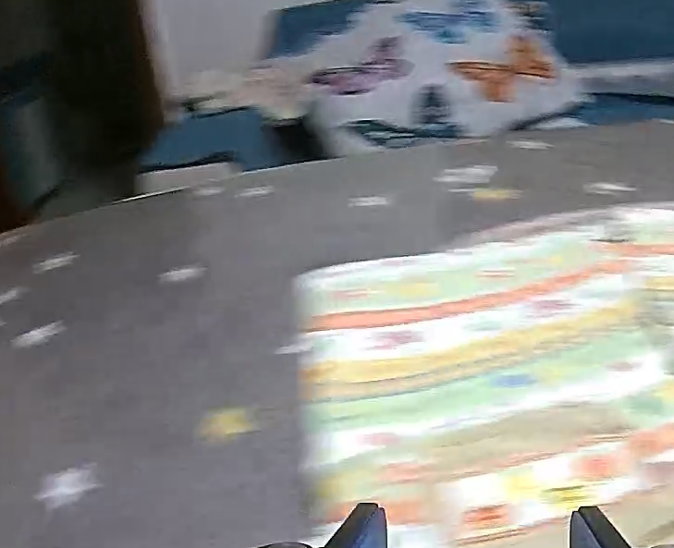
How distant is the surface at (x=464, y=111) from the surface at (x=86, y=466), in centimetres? 131.3 centimetres
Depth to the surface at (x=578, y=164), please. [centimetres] 47.4 centimetres
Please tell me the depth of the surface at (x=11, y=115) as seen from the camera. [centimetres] 288.9 centimetres
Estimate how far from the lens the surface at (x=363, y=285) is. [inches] 13.6 inches
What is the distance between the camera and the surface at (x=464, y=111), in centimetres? 145.1 centimetres
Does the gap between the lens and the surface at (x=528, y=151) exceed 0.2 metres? yes
